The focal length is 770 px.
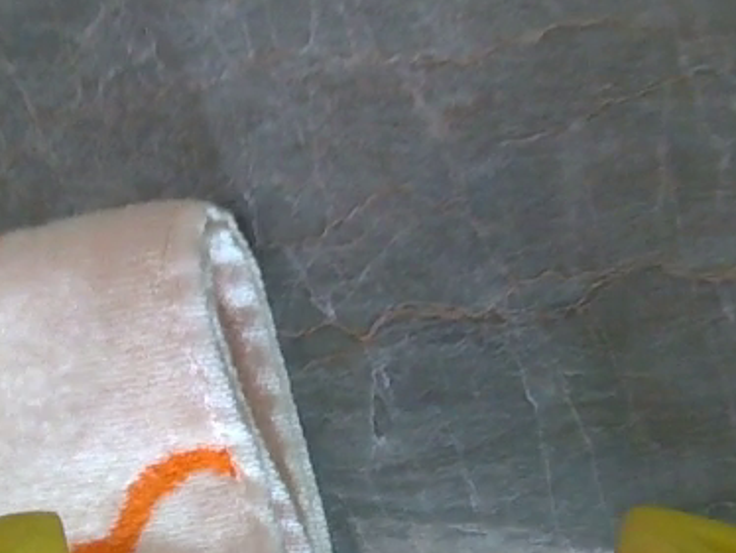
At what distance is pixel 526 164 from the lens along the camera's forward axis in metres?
0.162

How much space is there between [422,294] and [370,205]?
0.073ft

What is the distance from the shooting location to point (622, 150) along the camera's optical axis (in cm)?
15.9

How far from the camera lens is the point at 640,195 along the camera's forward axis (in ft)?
0.523

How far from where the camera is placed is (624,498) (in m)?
0.166

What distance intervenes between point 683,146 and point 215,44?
4.00 inches

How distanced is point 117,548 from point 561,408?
99 millimetres

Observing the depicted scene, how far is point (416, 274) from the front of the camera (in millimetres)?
167

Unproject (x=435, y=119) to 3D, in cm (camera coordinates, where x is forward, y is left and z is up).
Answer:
(16.3, -1.4, 3.3)

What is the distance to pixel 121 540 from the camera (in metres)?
0.162

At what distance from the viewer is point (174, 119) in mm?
172

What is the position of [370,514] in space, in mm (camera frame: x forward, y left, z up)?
(174, -1, -53)

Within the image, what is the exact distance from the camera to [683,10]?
0.155 meters

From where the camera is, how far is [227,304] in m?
0.161

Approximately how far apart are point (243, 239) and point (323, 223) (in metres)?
0.018

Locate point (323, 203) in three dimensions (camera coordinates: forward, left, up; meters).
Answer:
(0.169, 0.010, 0.016)

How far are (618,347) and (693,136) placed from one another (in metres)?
0.045

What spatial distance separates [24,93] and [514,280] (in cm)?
12.0
